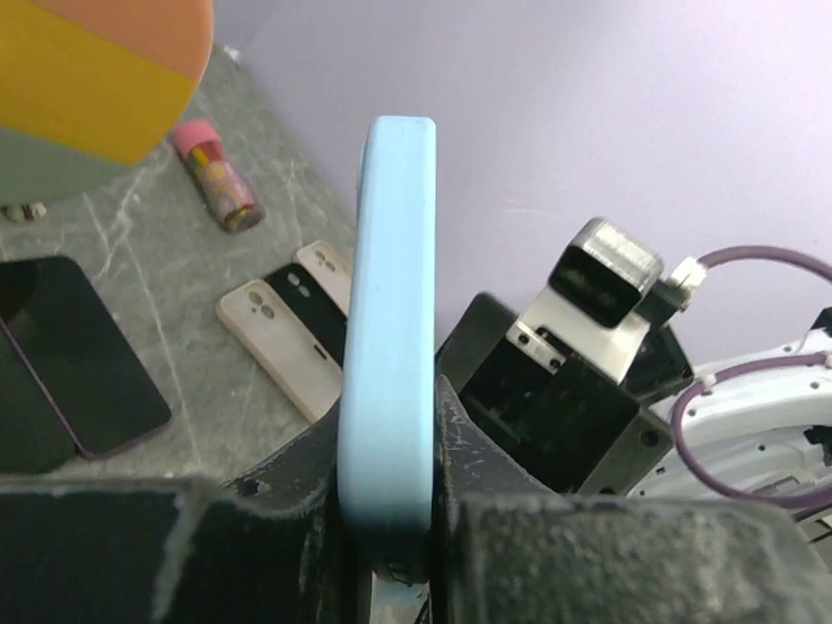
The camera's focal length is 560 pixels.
far object the light-blue rubbery phone case vs the glossy black phone near (x=39, y=291): the glossy black phone
physical length of the glossy black phone near (x=39, y=291): 5.7 inches
distance the light-blue rubbery phone case near (x=388, y=399) to the glossy black phone near (x=39, y=291): 15.8 inches
the light-blue rubbery phone case - width: 0.5 inches
grip width for the glossy black phone near (x=39, y=291): 2.6 inches
the light-blue rubbery phone case length: 2.9 inches
